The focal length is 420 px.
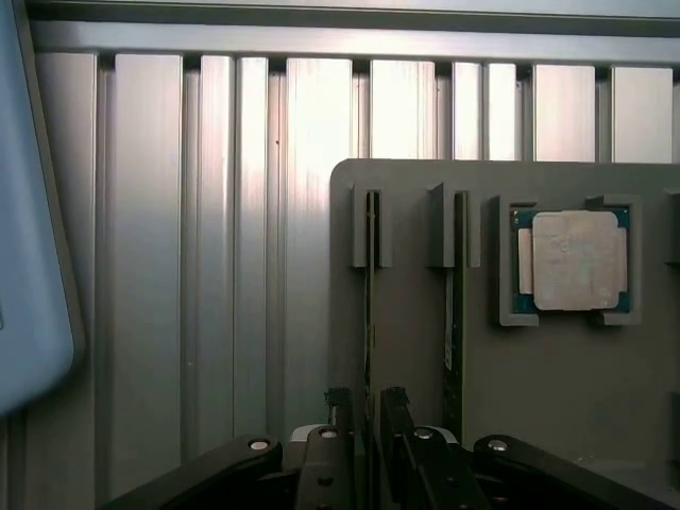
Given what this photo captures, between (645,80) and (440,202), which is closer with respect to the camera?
(440,202)

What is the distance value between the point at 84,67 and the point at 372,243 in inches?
6.24

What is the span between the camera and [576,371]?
19.3 cm

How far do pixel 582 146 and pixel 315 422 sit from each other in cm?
18.4

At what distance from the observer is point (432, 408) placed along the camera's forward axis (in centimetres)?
19.0

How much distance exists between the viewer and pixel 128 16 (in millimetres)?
196

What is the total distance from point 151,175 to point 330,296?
101 millimetres

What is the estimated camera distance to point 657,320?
0.195 m

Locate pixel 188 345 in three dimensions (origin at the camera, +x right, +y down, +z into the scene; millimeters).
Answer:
(-70, 40, 194)

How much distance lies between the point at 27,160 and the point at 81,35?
0.242ft

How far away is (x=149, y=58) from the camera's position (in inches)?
7.65

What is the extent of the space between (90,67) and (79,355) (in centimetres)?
13.1

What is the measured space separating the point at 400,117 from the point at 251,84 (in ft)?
0.237

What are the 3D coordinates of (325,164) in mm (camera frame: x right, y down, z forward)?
(-6, -45, 197)

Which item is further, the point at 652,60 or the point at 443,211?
the point at 652,60

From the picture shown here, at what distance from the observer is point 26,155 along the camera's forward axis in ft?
0.530

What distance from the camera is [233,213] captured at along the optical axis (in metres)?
0.196

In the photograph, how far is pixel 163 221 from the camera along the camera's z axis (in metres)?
0.193

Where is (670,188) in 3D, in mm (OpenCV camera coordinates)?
(158, -34, 197)

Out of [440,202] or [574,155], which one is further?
[574,155]

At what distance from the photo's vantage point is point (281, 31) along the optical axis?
19.8 cm
